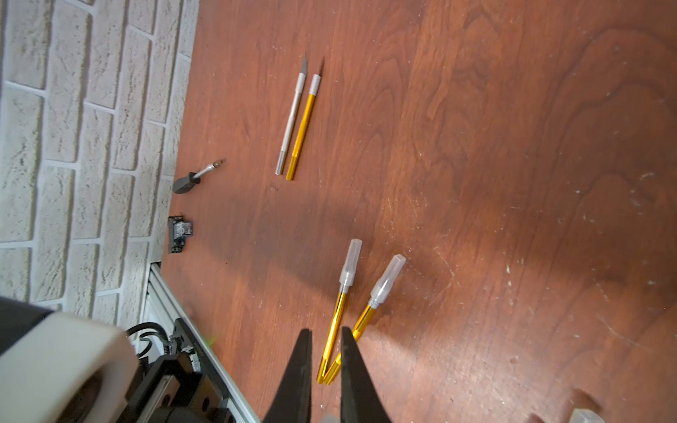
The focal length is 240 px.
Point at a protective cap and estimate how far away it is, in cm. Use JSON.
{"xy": [384, 285], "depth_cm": 19.7}
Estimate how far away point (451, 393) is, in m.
0.165
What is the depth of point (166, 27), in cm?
51.7
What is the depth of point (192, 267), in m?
0.447
